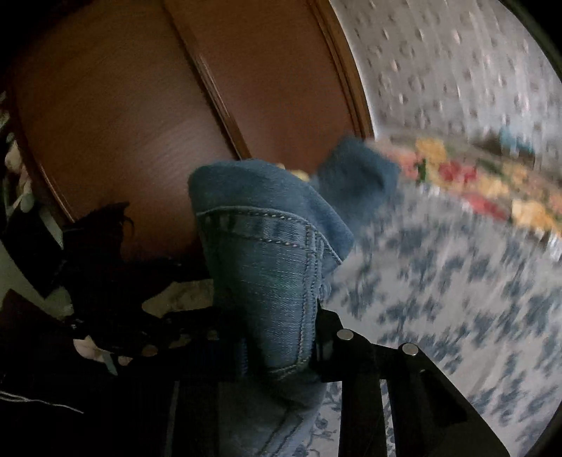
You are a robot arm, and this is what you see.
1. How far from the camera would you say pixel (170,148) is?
I'd say 20.8 inches.
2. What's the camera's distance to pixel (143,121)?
It's roughly 17.7 inches from the lens.
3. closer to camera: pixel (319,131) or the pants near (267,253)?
The pants near (267,253) is closer to the camera.
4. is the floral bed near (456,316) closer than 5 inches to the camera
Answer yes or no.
no
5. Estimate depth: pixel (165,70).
Close to 16.6 inches.
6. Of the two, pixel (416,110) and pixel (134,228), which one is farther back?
Pixel (416,110).
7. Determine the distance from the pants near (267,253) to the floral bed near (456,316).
That's roughly 11.6 inches.
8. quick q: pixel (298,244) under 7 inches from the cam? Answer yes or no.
yes
